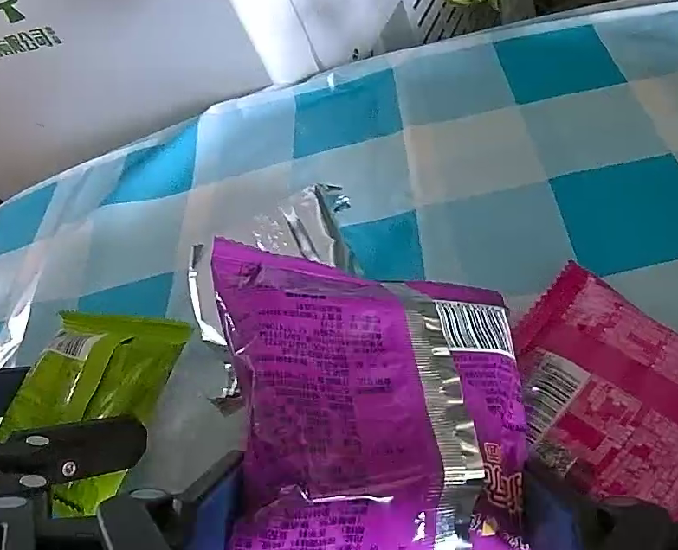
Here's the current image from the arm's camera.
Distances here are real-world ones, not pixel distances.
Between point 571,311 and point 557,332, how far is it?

Approximately 0.3 inches.

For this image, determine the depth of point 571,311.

It's 7.9 inches away.

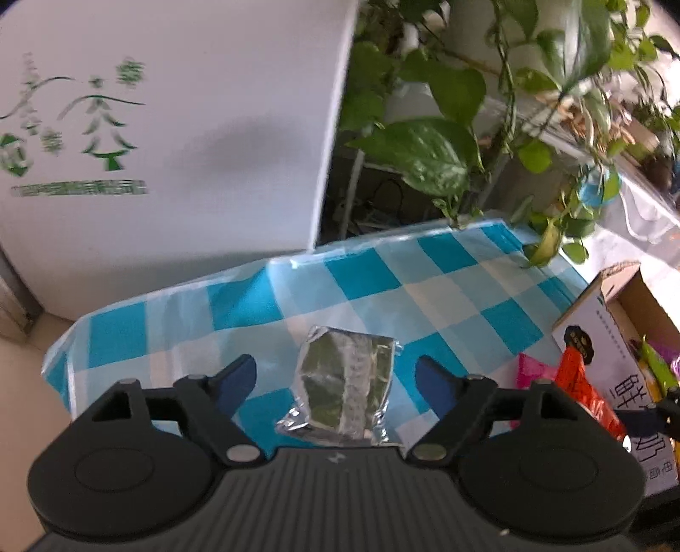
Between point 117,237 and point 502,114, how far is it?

Approximately 15.2 inches.

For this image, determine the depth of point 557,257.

It's 14.5 inches away.

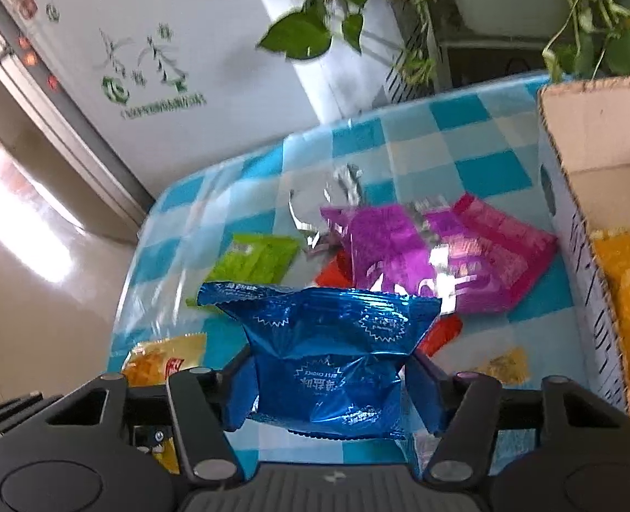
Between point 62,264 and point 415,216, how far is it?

Approximately 45.9 inches.

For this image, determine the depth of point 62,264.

It's 42.1 inches away.

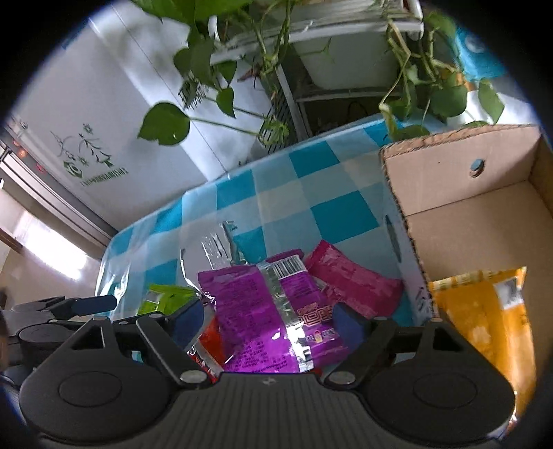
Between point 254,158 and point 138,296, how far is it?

Approximately 12.4 inches.

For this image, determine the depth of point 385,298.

It's 6.9 inches away.

